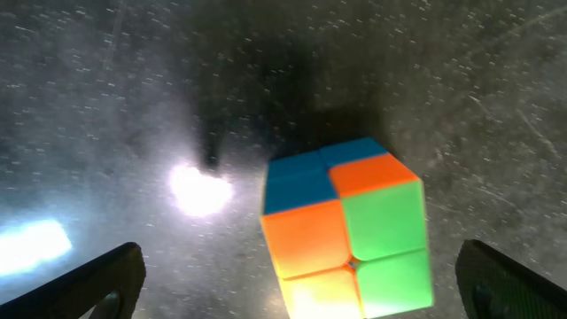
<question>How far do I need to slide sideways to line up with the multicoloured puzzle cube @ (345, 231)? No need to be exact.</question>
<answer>right 2 centimetres</answer>
